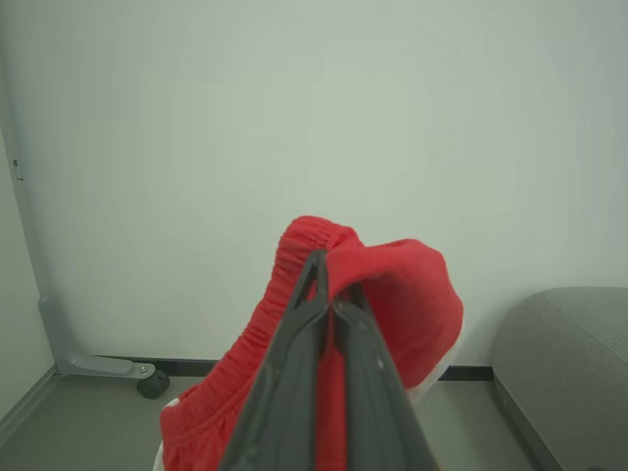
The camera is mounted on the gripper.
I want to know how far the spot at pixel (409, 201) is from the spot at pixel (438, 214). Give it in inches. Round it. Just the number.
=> 3
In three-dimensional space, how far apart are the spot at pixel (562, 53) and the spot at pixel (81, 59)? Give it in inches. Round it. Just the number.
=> 33
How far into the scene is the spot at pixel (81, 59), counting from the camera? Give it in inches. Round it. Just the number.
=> 21
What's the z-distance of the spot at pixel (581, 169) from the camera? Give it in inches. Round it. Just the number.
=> 24
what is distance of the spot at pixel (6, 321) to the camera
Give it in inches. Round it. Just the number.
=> 22
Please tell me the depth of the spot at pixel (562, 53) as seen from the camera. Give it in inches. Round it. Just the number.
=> 21
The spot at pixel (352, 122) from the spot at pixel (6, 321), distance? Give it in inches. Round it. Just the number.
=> 29
